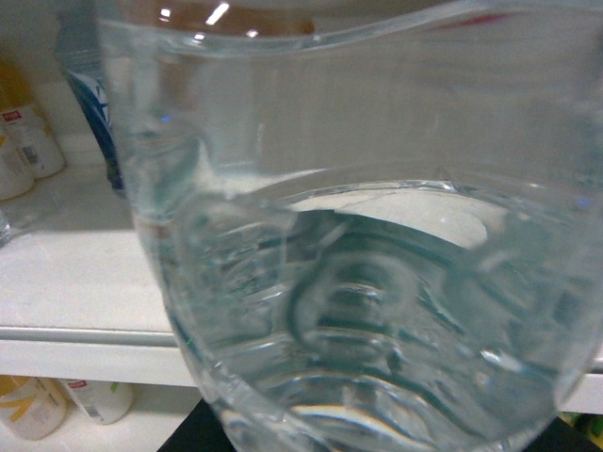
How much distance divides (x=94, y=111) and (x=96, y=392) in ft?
1.187

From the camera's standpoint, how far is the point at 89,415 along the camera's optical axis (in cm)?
52.1

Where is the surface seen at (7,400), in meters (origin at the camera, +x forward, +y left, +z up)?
(0.482, 0.390, -0.210)

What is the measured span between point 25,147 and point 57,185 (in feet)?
0.211

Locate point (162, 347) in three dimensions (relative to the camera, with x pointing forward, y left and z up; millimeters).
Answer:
(256, 101, -76)

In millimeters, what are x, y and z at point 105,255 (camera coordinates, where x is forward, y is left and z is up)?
(358, 195, -18)

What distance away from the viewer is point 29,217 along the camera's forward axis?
450mm

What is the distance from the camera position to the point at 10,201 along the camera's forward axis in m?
0.490

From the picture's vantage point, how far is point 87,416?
0.525m

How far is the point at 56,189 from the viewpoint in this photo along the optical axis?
1.687ft

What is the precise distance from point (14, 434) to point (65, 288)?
0.389m

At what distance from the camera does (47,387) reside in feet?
1.731

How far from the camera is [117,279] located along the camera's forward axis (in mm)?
322

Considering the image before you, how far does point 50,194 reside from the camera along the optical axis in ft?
1.650

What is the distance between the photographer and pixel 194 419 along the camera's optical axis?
8.3 cm

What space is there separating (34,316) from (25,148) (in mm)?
339
